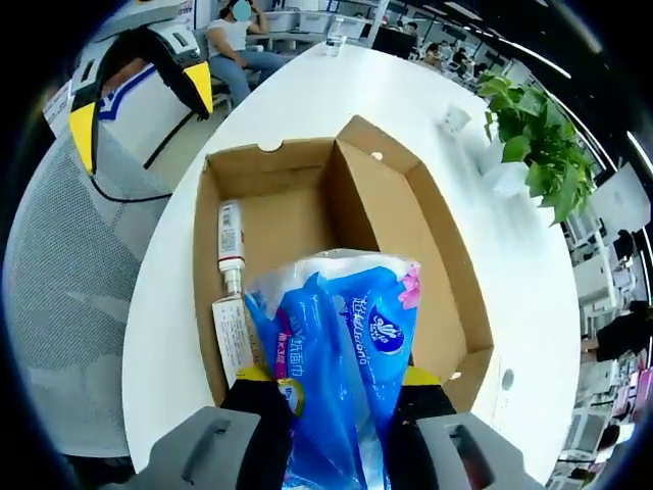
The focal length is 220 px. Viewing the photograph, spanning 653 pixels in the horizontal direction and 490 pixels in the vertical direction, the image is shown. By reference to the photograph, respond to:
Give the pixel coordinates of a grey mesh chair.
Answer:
(71, 305)

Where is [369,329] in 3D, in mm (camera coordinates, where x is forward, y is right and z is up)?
(71, 11, -23)

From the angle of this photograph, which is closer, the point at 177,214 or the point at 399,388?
the point at 399,388

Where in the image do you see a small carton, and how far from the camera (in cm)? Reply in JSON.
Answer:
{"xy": [234, 339], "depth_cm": 15.1}

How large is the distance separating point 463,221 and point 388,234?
24.1cm

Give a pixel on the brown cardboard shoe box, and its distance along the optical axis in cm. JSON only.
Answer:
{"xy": [291, 194], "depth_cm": 28.5}

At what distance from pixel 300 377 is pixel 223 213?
0.220 m

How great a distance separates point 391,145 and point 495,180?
13.32 inches

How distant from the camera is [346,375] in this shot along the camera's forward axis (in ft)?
0.213

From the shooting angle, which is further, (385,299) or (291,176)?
(291,176)

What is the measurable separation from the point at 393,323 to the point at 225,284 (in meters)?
0.189

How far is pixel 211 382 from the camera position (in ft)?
0.389

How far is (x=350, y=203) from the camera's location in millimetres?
219

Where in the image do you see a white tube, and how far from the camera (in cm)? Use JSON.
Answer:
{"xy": [231, 238], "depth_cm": 21.6}

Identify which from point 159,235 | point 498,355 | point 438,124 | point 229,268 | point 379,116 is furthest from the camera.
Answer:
point 438,124

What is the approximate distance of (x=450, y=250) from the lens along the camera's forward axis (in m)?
0.270

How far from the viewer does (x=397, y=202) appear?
0.249 m

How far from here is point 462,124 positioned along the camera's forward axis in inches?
16.61

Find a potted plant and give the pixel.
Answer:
[530,128]

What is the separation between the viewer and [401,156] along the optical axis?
281 mm

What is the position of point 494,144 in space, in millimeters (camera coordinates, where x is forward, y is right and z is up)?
(351, 371, 277)

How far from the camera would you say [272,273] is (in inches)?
3.62
